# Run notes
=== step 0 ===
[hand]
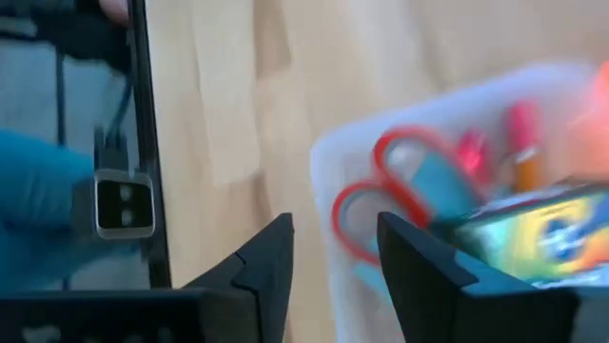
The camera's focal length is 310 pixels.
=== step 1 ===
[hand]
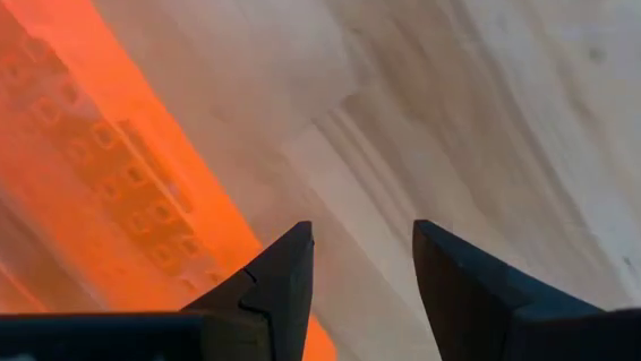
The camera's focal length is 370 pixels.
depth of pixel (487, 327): 0.066 metres.
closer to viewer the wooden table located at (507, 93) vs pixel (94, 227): The wooden table located at (507, 93).
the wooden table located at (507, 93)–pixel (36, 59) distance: 0.170 metres.
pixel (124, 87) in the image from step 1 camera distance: 0.139 metres.
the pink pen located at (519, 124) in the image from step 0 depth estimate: 0.159 metres.
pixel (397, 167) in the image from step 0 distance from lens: 0.177 metres.
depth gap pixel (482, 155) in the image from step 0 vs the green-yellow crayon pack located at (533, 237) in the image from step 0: 0.027 metres.
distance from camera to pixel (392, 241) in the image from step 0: 0.091 metres.
